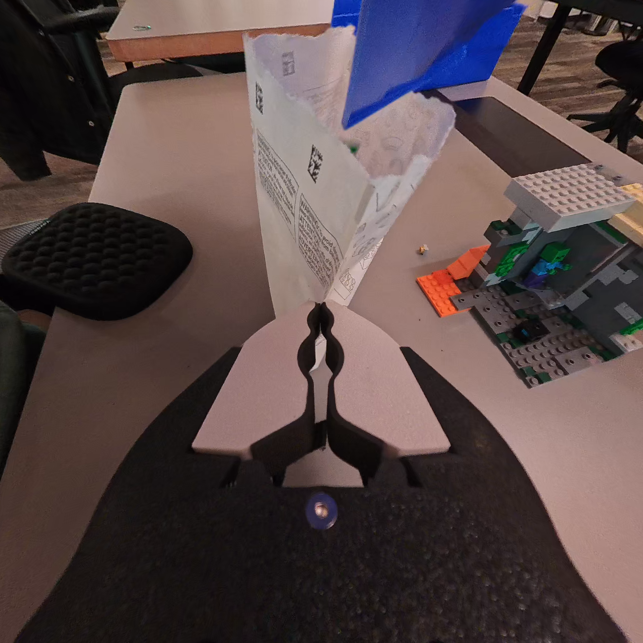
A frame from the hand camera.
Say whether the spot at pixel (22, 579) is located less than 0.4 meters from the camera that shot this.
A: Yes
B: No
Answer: A: Yes
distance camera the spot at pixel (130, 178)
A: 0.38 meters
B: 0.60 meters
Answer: A: 0.38 meters
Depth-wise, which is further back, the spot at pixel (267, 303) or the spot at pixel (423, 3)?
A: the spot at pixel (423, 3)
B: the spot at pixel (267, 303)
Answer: B: the spot at pixel (267, 303)
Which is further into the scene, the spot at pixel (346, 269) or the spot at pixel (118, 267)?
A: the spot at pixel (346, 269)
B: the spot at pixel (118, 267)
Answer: B: the spot at pixel (118, 267)
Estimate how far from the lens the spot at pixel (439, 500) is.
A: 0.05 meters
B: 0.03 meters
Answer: A: 0.05 meters
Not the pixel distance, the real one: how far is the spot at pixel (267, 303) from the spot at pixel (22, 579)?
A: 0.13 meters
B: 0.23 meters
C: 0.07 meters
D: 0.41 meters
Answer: B: 0.23 meters
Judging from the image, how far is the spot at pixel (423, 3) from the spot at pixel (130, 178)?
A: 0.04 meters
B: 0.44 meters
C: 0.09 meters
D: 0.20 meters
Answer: B: 0.44 meters
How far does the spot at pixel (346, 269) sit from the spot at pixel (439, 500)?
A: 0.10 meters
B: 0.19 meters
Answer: A: 0.10 meters
